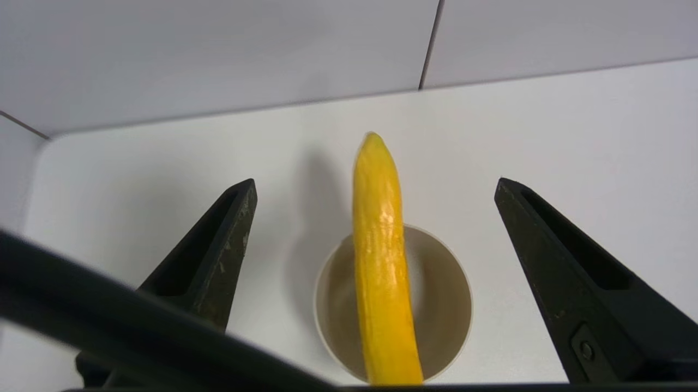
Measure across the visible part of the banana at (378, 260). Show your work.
True size: about 3.5 cm
Edge pixels: (354, 263), (406, 257)
Apparent size = sqrt((406 - 354)^2 + (263 - 257)^2) = 52 px
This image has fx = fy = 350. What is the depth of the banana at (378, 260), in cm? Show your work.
Depth = focal length * true size / apparent size = 350 * 3.5 / 52 = 23.6 cm
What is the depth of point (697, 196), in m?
0.321
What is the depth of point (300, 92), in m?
0.363
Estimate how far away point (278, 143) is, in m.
0.365
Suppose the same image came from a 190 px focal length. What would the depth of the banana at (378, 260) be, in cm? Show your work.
Depth = focal length * true size / apparent size = 190 * 3.5 / 52 = 12.8 cm
